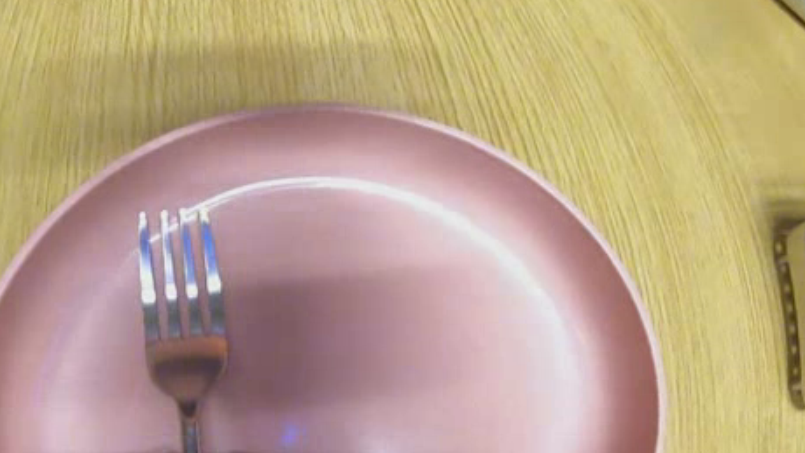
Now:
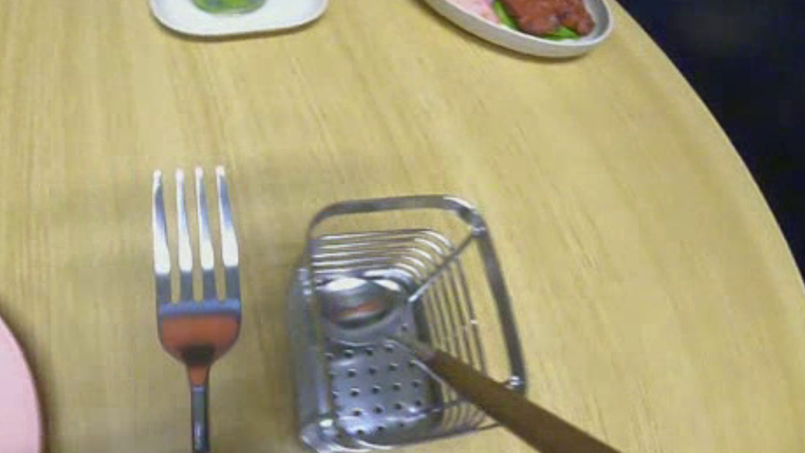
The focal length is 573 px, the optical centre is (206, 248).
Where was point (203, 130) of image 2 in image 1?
[646, 27]
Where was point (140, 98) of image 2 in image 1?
out of view
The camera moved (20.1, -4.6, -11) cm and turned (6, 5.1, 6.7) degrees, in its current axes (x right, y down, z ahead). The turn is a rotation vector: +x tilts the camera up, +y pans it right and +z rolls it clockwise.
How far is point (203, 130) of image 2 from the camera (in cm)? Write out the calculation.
Match in image 1: (646, 27)
Lens distortion: too large to triangulate
Estimated depth ≈ 35.8 cm
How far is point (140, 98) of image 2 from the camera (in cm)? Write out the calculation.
Match in image 1: out of view, so can't triangulate
Estimated depth ≈ 37.6 cm
